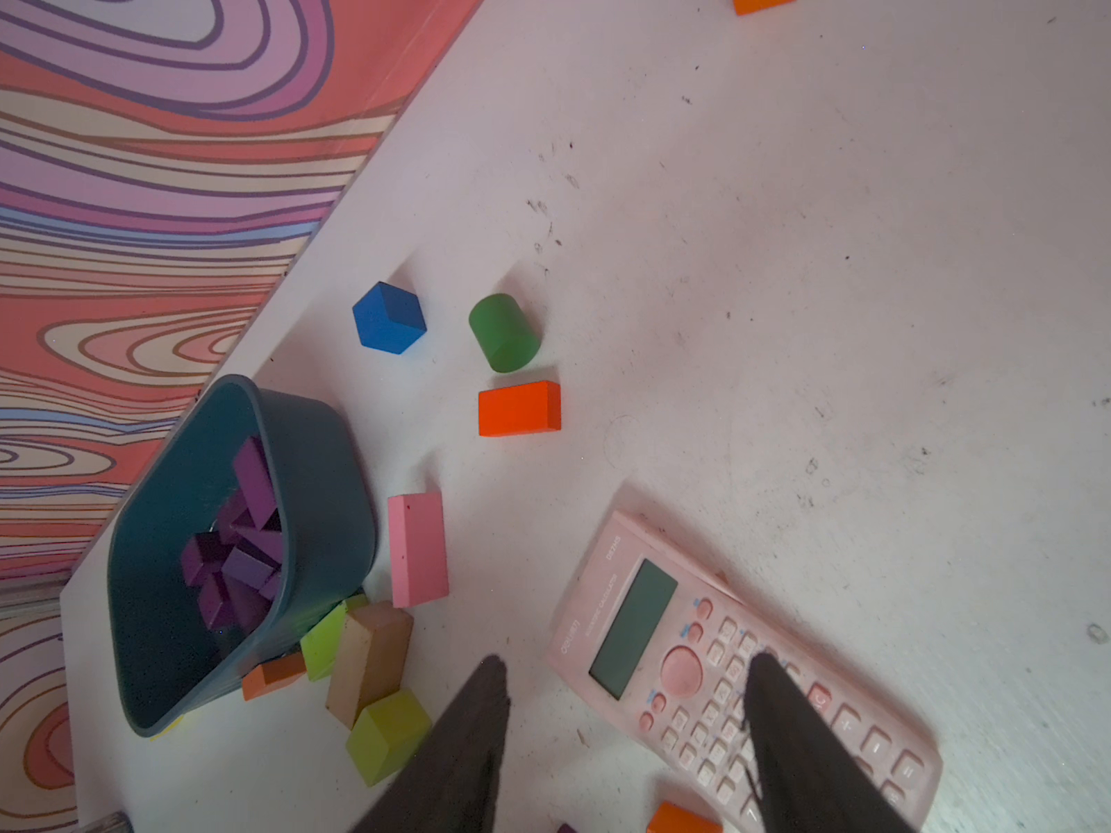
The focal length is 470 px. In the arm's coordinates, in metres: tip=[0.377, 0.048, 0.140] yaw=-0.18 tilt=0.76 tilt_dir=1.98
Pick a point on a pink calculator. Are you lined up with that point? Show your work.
Pink calculator: at (654, 643)
Going straight down, the gripper lands at: (761, 577)
Gap right in the image ~ -0.046 m
Gap up in the image ~ -0.029 m
Image right, in the arm's axes = (cos(yaw), sin(yaw)) = (cos(-0.18), sin(-0.18)) = (0.984, -0.179)
Image up, in the arm's axes = (-sin(yaw), cos(yaw)) = (0.179, 0.984)
Move = gap right * image right + gap up * image up = -0.046 * (0.984, -0.179) + (-0.029) * (0.179, 0.984) = (-0.050, -0.020) m
Goal = tip + move = (0.377, 0.048) + (-0.050, -0.020) = (0.327, 0.028) m
Length of the move = sqrt((-0.050)**2 + (-0.020)**2) = 0.054 m
Lined up (within 0.02 m)? 0.054 >= 0.02, so no
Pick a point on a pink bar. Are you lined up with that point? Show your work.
Pink bar: at (413, 510)
Going straight down, the gripper lands at: (761, 577)
Gap right in the image ~ -0.201 m
Gap up in the image ~ 0.024 m
Image right, in the arm's axes = (cos(yaw), sin(yaw)) = (cos(-0.18), sin(-0.18)) = (0.984, -0.179)
Image up, in the arm's axes = (-sin(yaw), cos(yaw)) = (0.179, 0.984)
Move = gap right * image right + gap up * image up = -0.201 * (0.984, -0.179) + 0.024 * (0.179, 0.984) = (-0.193, 0.060) m
Goal = tip + move = (0.377, 0.048) + (-0.193, 0.060) = (0.184, 0.108) m
Length of the move = sqrt((-0.193)**2 + 0.060**2) = 0.202 m
Lined up (within 0.02 m)? 0.202 >= 0.02, so no
